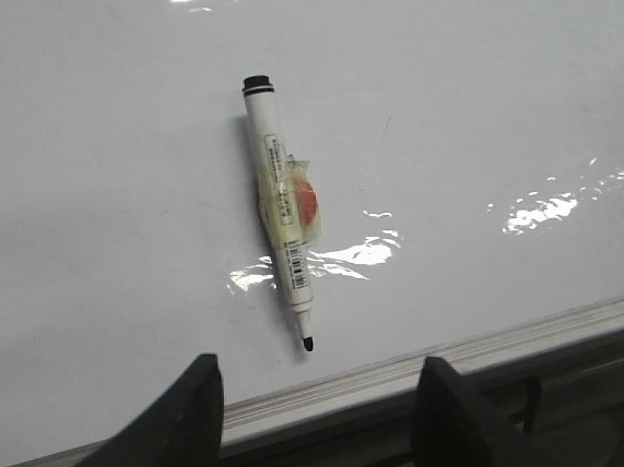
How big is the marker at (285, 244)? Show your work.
True size ≈ 13.7 cm
Edges: (255, 77), (305, 348)
Size in pixels = sqrt((305 - 255)^2 + (348 - 77)^2) = 276 px
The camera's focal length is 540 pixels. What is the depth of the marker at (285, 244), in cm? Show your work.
Distance from the camera = focal length * true size / size in pixels = 540 * 13.7 / 276 = 26.8 cm
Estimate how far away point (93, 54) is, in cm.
26.4
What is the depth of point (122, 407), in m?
0.265
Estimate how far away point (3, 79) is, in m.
0.255
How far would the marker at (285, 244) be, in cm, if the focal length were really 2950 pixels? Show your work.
Distance from the camera = focal length * true size / size in pixels = 2950 * 13.7 / 276 = 146.4 cm
